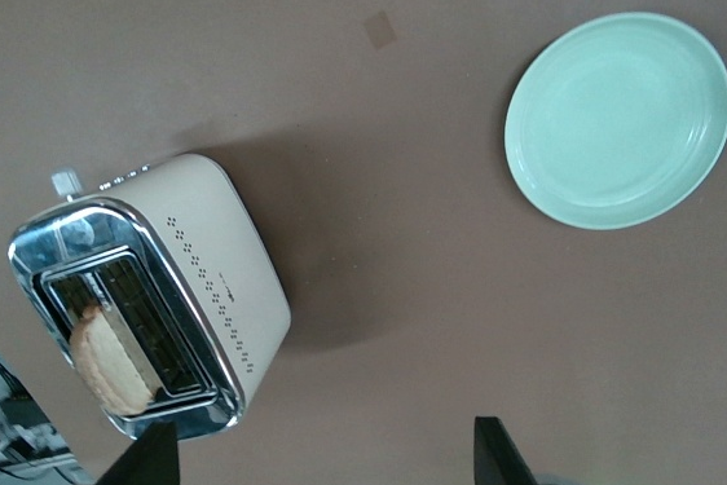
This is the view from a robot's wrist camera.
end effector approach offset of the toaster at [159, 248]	0.249 meters
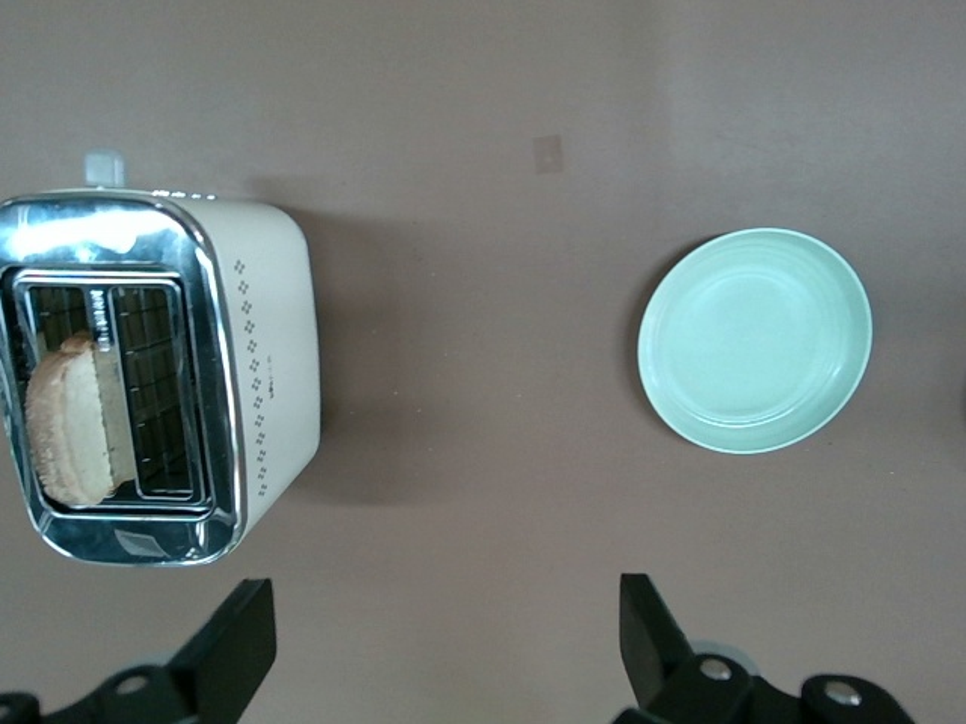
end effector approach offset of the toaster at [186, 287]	0.193 meters
